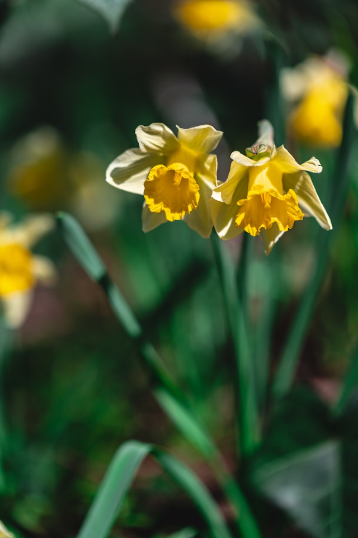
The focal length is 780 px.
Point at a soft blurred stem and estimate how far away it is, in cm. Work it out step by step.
Position in the image: (240, 352)
Opposite edges: (215, 234), (252, 451)
Apparent size = sqrt((252 - 215)^2 + (451 - 234)^2) = 220 px
Real size: about 12.5 cm
Depth = focal length * real size / apparent size = 780 * 12.5 / 220 = 44.3 cm
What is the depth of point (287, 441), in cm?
42.8
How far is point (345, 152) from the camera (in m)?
0.427
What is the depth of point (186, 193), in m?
0.372
